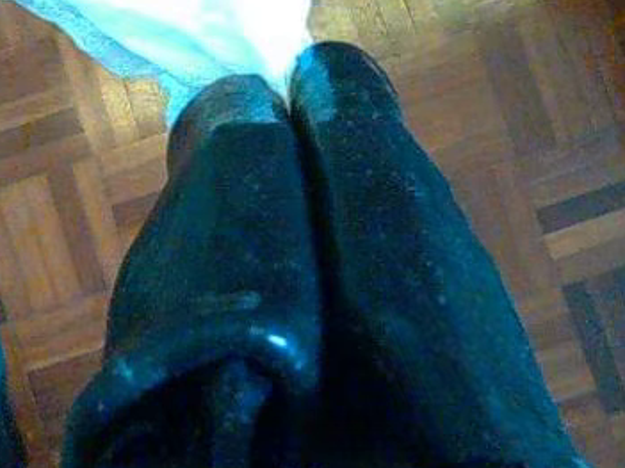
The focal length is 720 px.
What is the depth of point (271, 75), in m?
0.09
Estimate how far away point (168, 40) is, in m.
0.10
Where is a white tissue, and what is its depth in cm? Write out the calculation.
Pixel: (230, 16)
Edge pixels: (65, 31), (310, 1)
Size in pixels = sqrt((310 - 65)**2 + (31 - 1)**2) = 247 px
Actual size ~ 3.6 cm
Distance from the camera = focal length * actual size / size in pixels = 720 * 3.6 / 247 = 10.5 cm
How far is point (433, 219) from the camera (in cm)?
6.1
